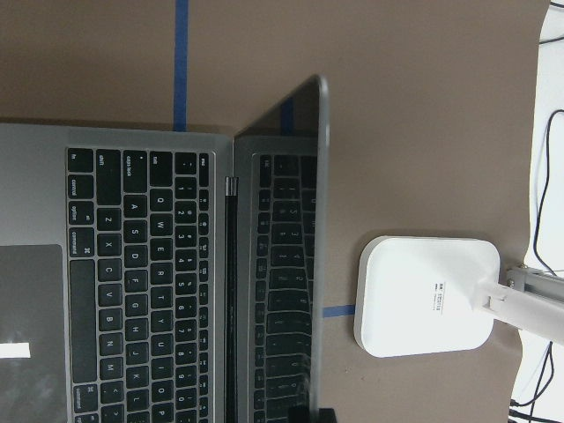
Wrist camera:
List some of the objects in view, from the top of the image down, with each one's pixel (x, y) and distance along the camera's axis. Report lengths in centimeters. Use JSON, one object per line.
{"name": "blue tape strip", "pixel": [181, 25], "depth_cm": 32.5}
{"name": "blue tape strip", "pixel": [286, 108], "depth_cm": 22.2}
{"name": "gray laptop", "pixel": [146, 277], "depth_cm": 31.6}
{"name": "white desk lamp", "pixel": [415, 295], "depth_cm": 41.1}
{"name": "blue tape strip", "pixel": [334, 311], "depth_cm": 39.5}

